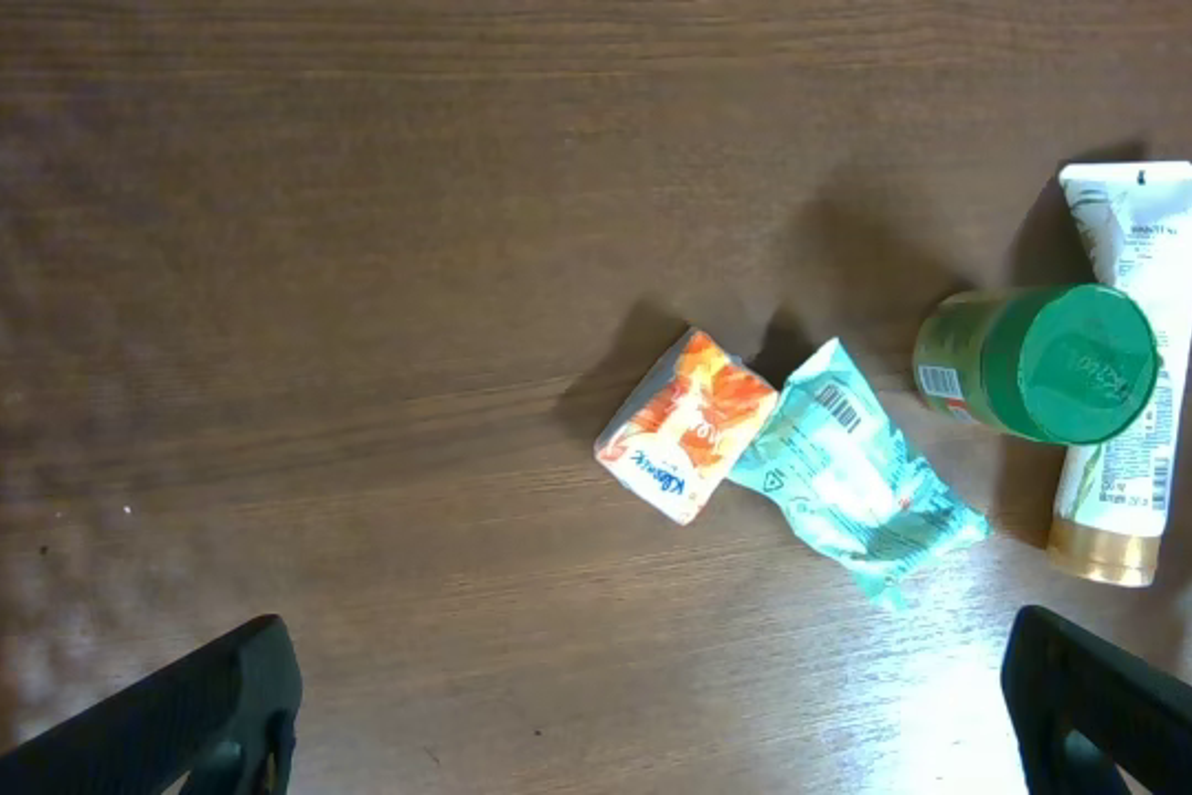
Can you tell me if the orange pack is right or left of the green round lid in this shot?
Answer: Left
The orange pack narrower than 4 centimeters? Reply YES or NO.
Answer: NO
To reach the barcode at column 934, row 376, which way would the orange pack need to slide across the image, right or left?
Answer: Right
